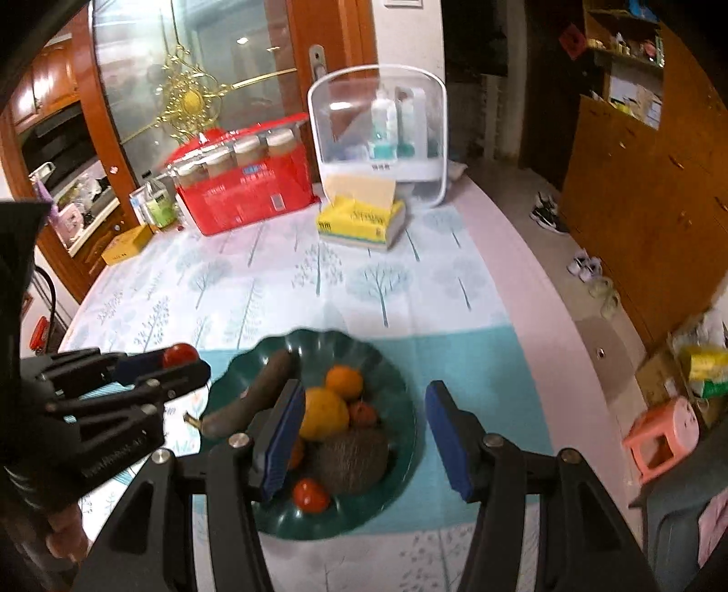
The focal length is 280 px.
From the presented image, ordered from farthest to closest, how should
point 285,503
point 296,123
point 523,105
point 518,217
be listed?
point 523,105 → point 518,217 → point 296,123 → point 285,503

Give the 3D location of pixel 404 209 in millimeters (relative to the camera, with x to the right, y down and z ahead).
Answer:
(71, -189, 479)

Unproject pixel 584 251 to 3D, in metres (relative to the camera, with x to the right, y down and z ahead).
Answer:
(1.396, -0.392, 1.328)

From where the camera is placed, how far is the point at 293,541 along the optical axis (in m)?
0.201

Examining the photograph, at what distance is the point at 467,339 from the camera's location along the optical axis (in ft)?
1.104

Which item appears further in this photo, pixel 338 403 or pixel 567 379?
pixel 567 379

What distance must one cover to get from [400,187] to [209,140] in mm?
411

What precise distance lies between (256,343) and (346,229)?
242mm

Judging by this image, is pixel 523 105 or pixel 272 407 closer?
pixel 272 407

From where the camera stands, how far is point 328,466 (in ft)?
0.691

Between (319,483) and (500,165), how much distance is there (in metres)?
3.190

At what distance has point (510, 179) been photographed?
219.7cm

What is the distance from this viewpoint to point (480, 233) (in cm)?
47.4

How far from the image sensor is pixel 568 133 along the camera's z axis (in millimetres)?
1596

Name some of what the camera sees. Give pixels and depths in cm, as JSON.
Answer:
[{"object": "lemon", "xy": [322, 411], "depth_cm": 23.8}, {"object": "brown hairy fruit", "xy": [353, 460], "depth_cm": 20.7}, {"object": "dark banana", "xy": [255, 394], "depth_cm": 27.3}]

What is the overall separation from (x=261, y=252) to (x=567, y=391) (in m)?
0.549

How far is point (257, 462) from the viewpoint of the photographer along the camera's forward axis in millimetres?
67

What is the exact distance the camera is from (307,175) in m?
0.547
